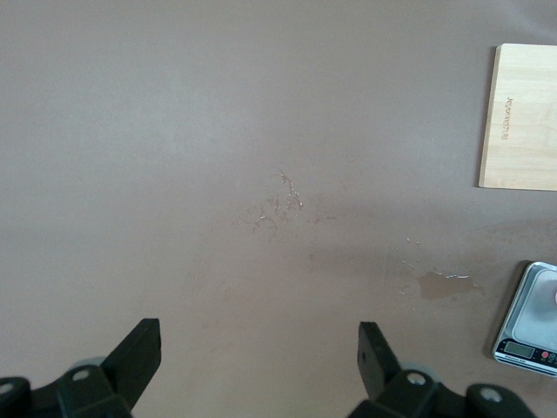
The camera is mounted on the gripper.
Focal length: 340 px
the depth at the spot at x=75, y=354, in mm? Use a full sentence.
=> The distance from the camera to the spot at x=75, y=354 is 639 mm.
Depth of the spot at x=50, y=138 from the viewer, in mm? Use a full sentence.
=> The camera sees the spot at x=50, y=138 at a depth of 580 mm.
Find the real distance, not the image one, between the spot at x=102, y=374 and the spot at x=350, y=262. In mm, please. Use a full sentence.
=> Going straight from the spot at x=102, y=374 to the spot at x=350, y=262 covers 547 mm.
